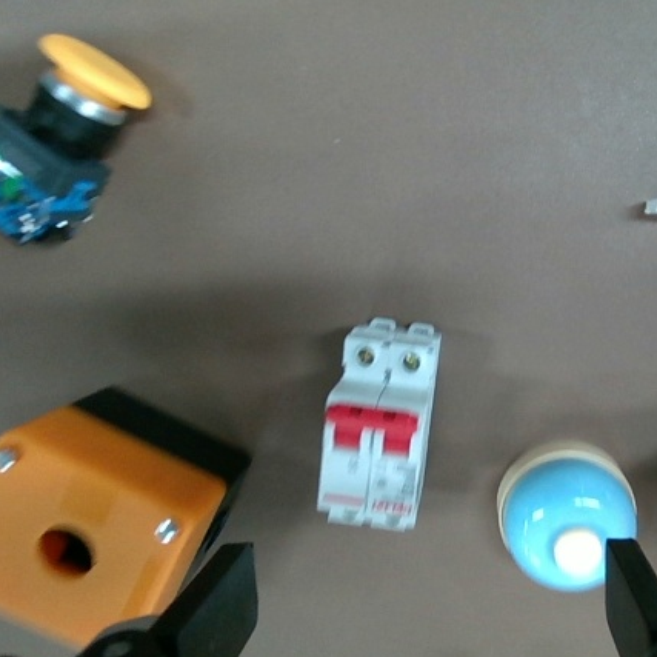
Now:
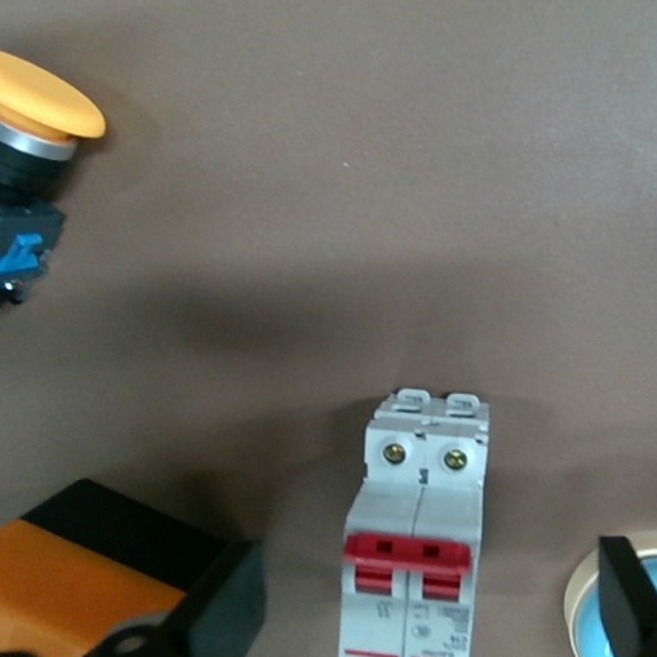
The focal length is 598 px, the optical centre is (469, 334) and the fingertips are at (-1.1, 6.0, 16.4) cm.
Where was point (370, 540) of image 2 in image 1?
[345, 408]
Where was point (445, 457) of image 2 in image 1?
[404, 360]
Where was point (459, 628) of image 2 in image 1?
[408, 480]
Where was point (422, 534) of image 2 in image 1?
[384, 406]
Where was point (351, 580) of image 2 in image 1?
[330, 439]
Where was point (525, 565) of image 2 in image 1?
[466, 465]
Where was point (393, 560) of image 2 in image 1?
[361, 422]
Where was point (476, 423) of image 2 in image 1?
[429, 340]
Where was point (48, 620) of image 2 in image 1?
[97, 470]
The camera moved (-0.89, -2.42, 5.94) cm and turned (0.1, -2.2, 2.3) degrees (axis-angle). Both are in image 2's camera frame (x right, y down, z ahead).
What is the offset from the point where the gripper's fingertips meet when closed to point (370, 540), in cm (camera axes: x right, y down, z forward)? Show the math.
In image 1: (345, 408)
Lens distortion: small
With the camera's turn undone = (345, 408) rotated by (-0.1, 2.2, -2.3) degrees = (372, 413)
Disparity in y = 413 − 540 = -127 px
Pixels from centre = 413 − 334 = 79 px
Depth = (focal length × move down − pixels from centre × move ahead) / disparity = (598 × (-2.42) − 79 × 5.94) / (-127) = (-1447.16 − 469.26) / (-127) = -1916.42 / (-127) = 15.1 cm
Right of the camera = (x − centre x) × depth / focal length = (370 − 469) × 15.1 / 598 = -2.5 cm
Down from the camera = (y − centre y) × depth / focal length = (540 − 334) × 15.1 / 598 = 5.2 cm
Offset = (right, down, depth) − fingertips = (-2.5, 5.2, 15.1) − (-1.1, 6.0, 16.4) = (-1.4, -0.8, -1.3) cm
Would closing now pinch that exact spot? yes
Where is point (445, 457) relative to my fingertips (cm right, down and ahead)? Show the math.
In image 1: (404, 360)
Lens distortion: small
With the camera's turn undone = (404, 360) rotated by (-0.1, 2.2, -2.3) degrees = (428, 363)
Disparity in y = 363 − 457 = -94 px
Pixels from centre = 363 − 334 = 29 px
Depth = (focal length × move down − pixels from centre × move ahead) / disparity = (598 × (-2.42) − 29 × 5.94) / (-94) = (-1447.16 − 172.26) / (-94) = -1619.42 / (-94) = 17.2 cm
Right of the camera = (x − centre x) × depth / focal length = (445 − 469) × 17.2 / 598 = -0.7 cm
Down from the camera = (y − centre y) × depth / focal length = (457 − 334) × 17.2 / 598 = 3.5 cm
Offset = (right, down, depth) − fingertips = (-0.7, 3.5, 17.2) − (-1.1, 6.0, 16.4) = (0.4, -2.5, 0.8) cm
Would closing now pinch that exact spot? no
